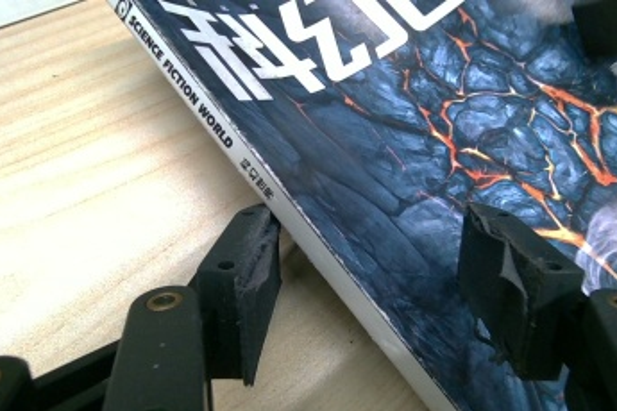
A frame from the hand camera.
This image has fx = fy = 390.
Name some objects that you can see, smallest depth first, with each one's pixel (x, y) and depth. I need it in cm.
- black plastic part: [236, 285], 7.4 cm
- black plastic part: [510, 277], 7.7 cm

